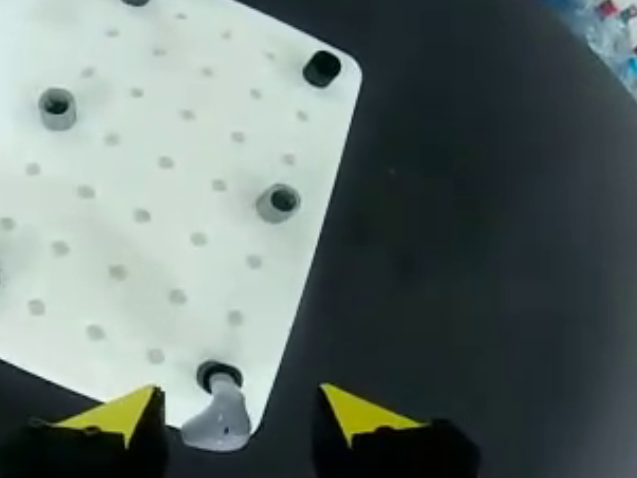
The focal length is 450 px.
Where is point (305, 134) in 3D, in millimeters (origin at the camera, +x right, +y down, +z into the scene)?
(-4, -39, 165)

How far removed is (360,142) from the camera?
0.595 ft

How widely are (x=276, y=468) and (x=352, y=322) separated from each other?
60mm

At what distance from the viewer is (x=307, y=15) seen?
0.603ft

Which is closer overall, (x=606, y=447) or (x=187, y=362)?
(x=187, y=362)

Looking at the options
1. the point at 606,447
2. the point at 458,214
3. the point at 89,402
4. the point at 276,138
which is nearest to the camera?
the point at 89,402

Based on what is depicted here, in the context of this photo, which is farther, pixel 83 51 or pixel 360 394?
pixel 360 394

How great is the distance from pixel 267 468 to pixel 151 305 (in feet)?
0.230

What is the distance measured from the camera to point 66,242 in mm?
122

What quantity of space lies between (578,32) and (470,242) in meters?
1.487

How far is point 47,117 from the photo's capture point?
0.387 ft

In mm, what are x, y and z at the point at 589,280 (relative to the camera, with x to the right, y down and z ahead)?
(172, 26, 245)

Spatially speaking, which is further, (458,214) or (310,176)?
(458,214)

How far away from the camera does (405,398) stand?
6.68 inches

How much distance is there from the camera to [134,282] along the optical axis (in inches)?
5.09

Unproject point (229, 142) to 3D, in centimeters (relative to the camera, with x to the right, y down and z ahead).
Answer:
(-3.1, -3.4, 15.2)

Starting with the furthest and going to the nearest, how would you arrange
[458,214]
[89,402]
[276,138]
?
[458,214] → [276,138] → [89,402]

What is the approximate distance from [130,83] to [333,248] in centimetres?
9.5

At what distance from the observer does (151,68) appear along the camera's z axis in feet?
0.471

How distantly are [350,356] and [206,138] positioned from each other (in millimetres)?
94

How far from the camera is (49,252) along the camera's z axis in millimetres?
119

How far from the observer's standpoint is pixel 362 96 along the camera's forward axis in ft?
0.613

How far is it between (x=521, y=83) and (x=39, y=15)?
260mm
